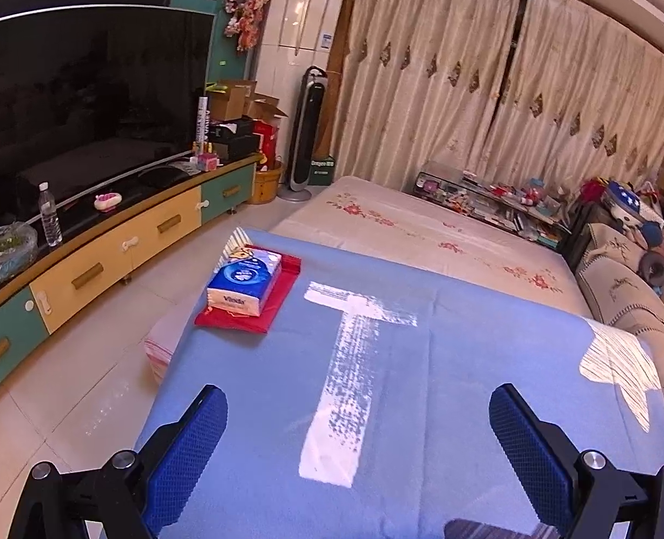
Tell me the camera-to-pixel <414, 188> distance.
242 cm.
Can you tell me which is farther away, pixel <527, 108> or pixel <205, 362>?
Pixel <527, 108>.
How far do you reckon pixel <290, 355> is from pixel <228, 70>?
235 cm.
